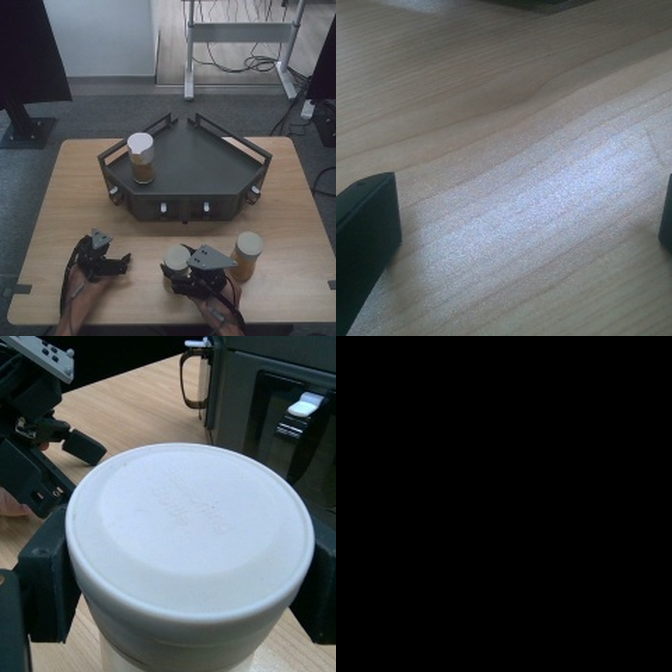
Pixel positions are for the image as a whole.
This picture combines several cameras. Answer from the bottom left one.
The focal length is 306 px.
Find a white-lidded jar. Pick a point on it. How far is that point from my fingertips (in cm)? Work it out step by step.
Where the fingertips would meet: at (173, 522), depth ≈ 11.2 cm
White-lidded jar: at (189, 546), depth ≈ 6.5 cm
Forward = object depth − fingertip depth = 6.5 − 11.2 = -4.7 cm
Right of the fingertips ≈ 0.0 cm
Down from the fingertips ≈ 0.3 cm
Total distance = √(forward² + right² + down²) = √((-4.7)² + 0.0² + 0.3²) = 4.7 cm
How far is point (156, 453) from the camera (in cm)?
8.9
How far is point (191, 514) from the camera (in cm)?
7.2
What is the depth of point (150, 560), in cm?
6.3
